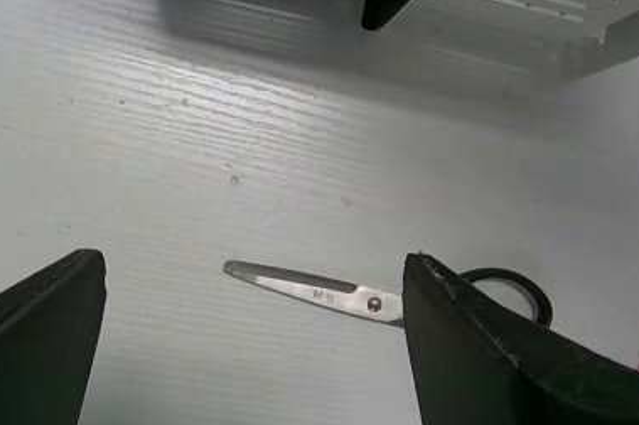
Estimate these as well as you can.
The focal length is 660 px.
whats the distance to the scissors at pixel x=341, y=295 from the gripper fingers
approximately 16.7 centimeters
